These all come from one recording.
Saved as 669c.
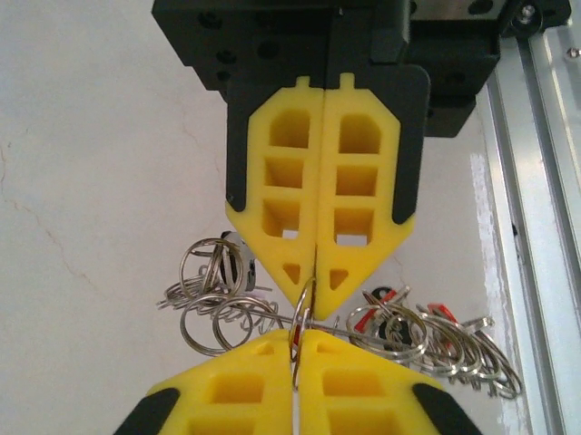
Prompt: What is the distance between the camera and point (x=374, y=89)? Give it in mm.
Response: 89 mm

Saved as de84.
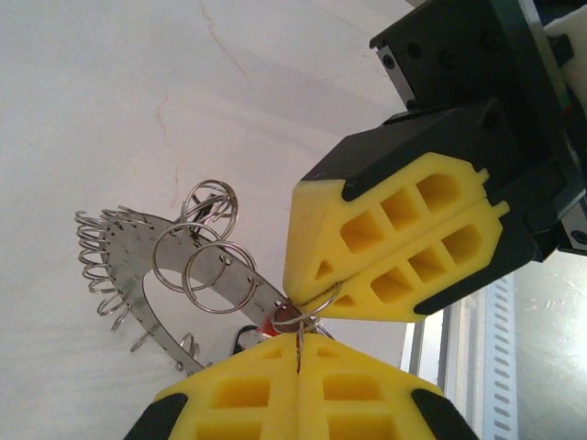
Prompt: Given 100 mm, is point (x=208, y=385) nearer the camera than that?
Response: Yes

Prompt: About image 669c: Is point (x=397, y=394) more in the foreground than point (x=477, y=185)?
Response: Yes

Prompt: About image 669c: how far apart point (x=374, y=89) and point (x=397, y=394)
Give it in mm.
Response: 69 mm

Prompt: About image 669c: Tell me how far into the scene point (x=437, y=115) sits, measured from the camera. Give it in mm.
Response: 131 mm

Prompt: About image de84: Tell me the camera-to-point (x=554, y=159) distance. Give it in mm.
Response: 97 mm

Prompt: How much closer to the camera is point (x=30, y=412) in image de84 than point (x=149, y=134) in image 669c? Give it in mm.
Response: 162 mm

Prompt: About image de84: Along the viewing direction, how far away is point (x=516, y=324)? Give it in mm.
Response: 362 mm

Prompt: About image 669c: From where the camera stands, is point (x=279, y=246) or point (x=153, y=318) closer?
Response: Point (x=279, y=246)

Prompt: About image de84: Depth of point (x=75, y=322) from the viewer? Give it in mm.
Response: 215 mm

